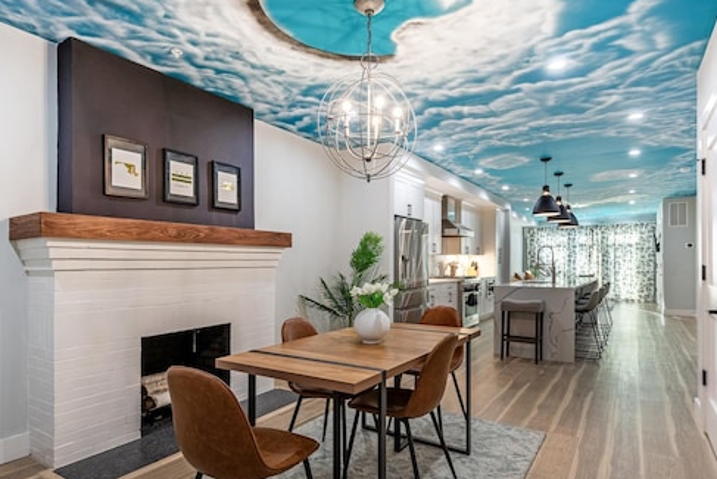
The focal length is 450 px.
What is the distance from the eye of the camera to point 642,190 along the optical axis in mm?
8518

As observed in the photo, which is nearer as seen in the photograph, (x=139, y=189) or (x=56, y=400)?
(x=56, y=400)

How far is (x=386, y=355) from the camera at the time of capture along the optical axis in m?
2.23

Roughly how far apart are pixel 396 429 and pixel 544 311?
330cm

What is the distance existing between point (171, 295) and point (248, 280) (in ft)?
2.57

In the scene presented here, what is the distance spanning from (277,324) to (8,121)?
2804mm

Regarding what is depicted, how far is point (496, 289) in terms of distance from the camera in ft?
19.2

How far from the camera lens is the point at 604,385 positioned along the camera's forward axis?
14.2 feet

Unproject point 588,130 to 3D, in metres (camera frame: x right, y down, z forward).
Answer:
(2.48, -1.17, 4.90)

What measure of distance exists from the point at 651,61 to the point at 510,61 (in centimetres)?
104

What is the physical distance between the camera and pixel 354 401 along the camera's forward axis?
93.6 inches

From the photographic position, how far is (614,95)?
12.8ft

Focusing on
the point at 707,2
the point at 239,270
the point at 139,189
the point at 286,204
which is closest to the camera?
the point at 707,2

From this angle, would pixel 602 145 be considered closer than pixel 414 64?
No

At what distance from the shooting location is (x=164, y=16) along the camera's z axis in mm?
2717

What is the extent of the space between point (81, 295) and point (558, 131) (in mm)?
4712

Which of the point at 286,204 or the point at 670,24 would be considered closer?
the point at 670,24

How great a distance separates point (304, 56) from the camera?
326cm

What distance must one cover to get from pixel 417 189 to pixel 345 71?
302cm

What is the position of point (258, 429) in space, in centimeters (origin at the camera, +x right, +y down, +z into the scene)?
(-47, 89, 205)

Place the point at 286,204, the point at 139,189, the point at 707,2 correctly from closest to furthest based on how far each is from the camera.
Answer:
the point at 707,2
the point at 139,189
the point at 286,204

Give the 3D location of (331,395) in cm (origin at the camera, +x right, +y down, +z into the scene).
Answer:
(-15, 91, 258)

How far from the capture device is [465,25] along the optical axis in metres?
2.81
